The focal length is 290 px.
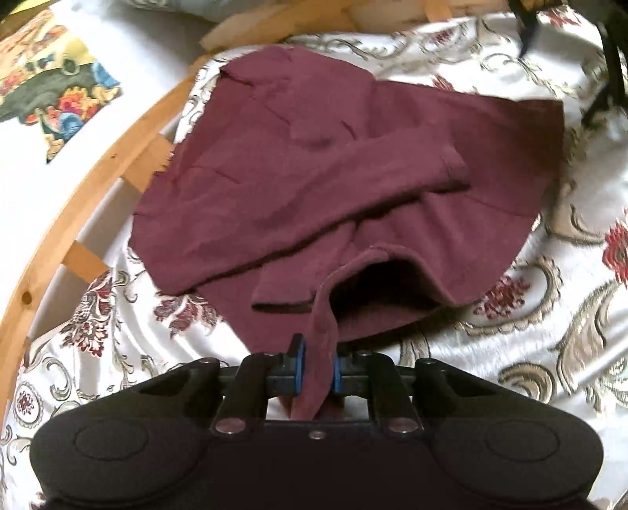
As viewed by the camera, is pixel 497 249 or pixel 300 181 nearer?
pixel 497 249

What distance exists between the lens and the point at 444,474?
0.042 metres

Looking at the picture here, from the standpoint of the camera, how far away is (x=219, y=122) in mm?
404

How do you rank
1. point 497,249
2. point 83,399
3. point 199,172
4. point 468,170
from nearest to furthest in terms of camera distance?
point 497,249 < point 468,170 < point 83,399 < point 199,172

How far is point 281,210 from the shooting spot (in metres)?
0.268

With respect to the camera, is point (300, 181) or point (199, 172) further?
point (199, 172)

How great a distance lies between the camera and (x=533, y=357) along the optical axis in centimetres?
12.3

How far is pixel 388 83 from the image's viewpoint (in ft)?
1.008

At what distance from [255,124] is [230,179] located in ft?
0.327

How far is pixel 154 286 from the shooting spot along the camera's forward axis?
31.6 centimetres

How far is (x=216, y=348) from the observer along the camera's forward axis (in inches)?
9.56

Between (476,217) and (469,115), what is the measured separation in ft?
0.391

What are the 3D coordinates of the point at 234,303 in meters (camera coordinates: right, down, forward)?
(-0.077, 0.029, 0.261)

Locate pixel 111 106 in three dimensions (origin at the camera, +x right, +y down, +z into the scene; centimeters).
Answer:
(-42.9, -34.2, 42.5)

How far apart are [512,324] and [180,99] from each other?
0.657 metres

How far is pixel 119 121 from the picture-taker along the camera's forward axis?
44.4 cm

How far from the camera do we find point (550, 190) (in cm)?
17.3

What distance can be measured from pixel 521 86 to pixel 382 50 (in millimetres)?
257

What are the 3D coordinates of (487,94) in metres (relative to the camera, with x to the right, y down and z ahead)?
(0.187, -0.197, 0.244)

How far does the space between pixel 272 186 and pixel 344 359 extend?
228 mm

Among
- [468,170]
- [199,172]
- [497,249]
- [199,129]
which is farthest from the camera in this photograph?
[199,129]

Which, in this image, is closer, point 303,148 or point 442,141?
point 442,141

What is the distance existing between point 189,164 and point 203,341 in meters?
0.290
